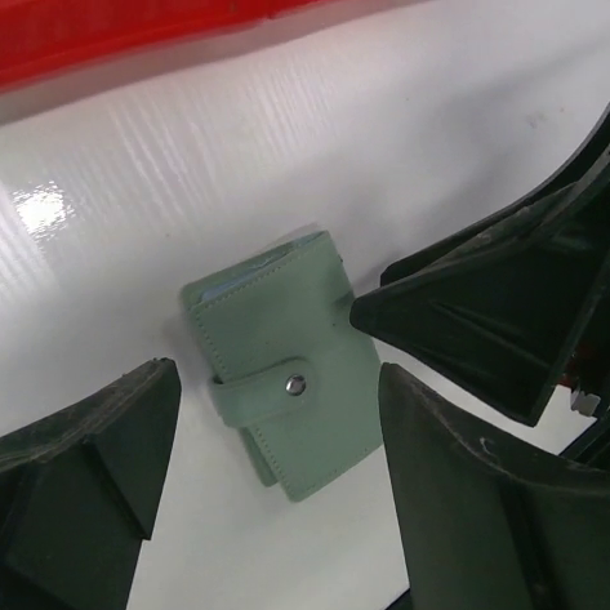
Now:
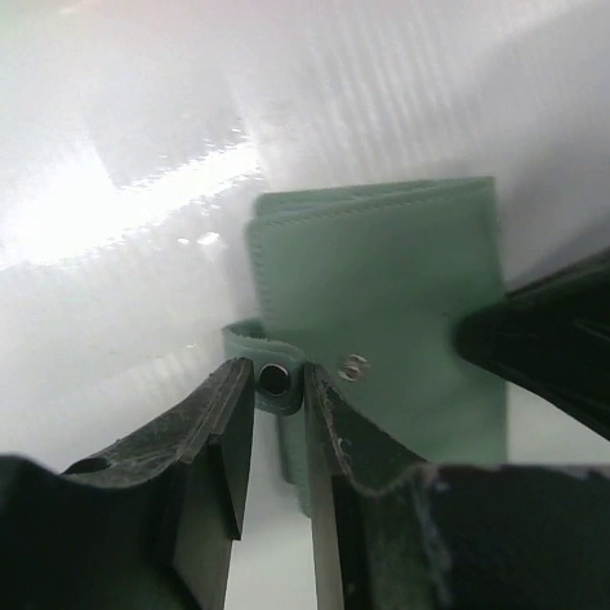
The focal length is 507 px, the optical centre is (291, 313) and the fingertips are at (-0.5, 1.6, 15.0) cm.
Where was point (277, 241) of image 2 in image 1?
[215, 316]
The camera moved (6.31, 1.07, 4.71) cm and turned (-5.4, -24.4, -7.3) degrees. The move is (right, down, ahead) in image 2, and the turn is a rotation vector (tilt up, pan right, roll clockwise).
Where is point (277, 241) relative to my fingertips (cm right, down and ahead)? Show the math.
Same point in image 1: (215, 316)
Lens distortion: small
Without the rotation = (215, 316) rotated by (5.4, 24.4, 7.3) degrees = (438, 271)
Parallax in x = 438 − 277 = 161 px
Pixels from centre = 438 − 291 = 147 px
Depth = (focal length × move right − pixels from centre × move ahead) / parallax = (507 × 6.31 − 147 × 4.71) / 161 = (3199.17 − 692.37) / 161 = 2506.8 / 161 = 15.6 cm
Right of the camera = (x − centre x) × depth / focal length = (277 − 291) × 15.6 / 507 = -0.4 cm
Down from the camera = (y − centre y) × depth / focal length = (241 − 313) × 15.6 / 507 = -2.2 cm
From the fingertips = (right, down, depth) − fingertips = (-0.4, -2.2, 15.6) − (-0.5, 1.6, 15.0) = (0.1, -3.8, 0.6) cm
If I closed now, would that point be between the fingertips? no
